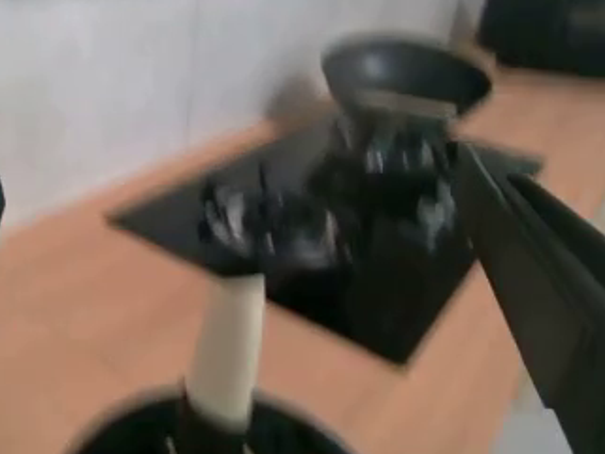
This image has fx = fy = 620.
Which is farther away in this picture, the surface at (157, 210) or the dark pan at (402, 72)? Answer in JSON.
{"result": "dark pan at (402, 72)"}

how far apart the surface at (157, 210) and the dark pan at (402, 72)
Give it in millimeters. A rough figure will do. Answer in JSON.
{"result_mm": 558}

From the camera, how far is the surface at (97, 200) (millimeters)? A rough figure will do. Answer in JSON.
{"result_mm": 904}

